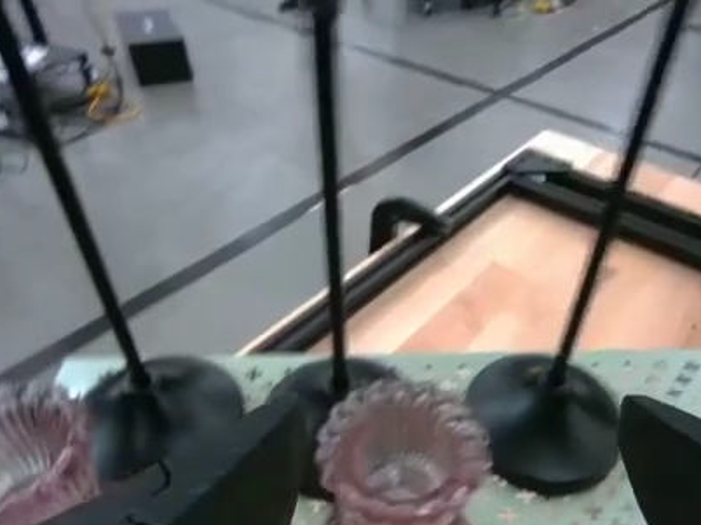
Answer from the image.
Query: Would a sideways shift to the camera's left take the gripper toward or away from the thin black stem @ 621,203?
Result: Away from
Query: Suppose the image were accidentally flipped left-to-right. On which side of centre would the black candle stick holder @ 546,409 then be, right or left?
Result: Left
